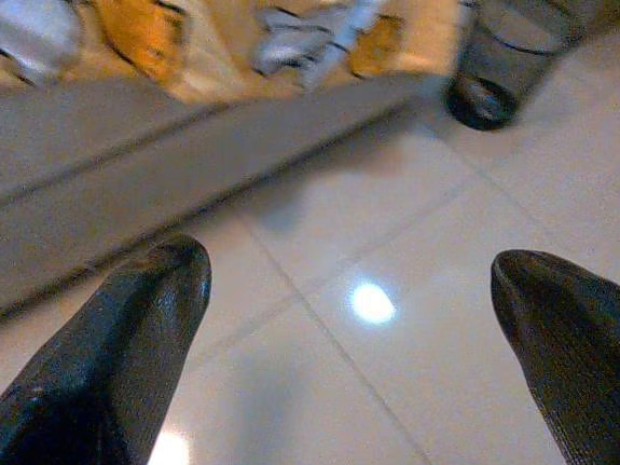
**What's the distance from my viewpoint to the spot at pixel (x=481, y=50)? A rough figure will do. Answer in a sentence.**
The spot at pixel (x=481, y=50) lies at roughly 0.97 m from the camera.

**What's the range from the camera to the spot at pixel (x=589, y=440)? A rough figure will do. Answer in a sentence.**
In camera coordinates, the spot at pixel (x=589, y=440) has a depth of 0.07 m.

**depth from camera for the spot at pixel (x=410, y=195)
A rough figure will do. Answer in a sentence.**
The range from the camera to the spot at pixel (x=410, y=195) is 0.97 m.

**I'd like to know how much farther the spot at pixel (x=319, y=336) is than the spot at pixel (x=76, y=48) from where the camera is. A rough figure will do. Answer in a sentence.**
The depth of the spot at pixel (x=319, y=336) exceeds that of the spot at pixel (x=76, y=48) by 0.32 m.

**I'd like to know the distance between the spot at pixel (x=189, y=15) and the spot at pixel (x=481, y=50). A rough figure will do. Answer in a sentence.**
A straight line from the spot at pixel (x=189, y=15) to the spot at pixel (x=481, y=50) would be 0.71 m long.

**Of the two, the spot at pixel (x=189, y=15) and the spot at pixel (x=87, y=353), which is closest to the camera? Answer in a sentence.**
Out of the spot at pixel (x=189, y=15) and the spot at pixel (x=87, y=353), closest to the camera is the spot at pixel (x=87, y=353).

